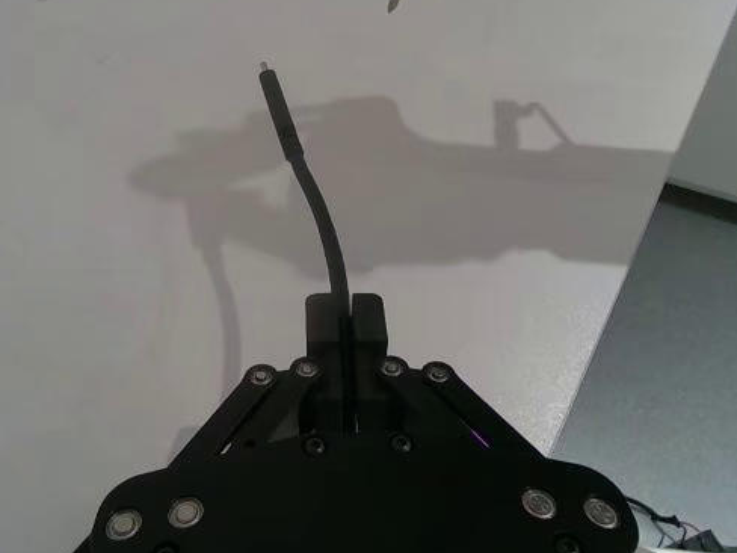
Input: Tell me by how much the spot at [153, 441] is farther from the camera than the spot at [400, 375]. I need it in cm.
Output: approximately 5.5 cm
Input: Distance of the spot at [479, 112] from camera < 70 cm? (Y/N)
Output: Y
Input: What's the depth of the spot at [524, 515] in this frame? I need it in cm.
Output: approximately 10.0 cm
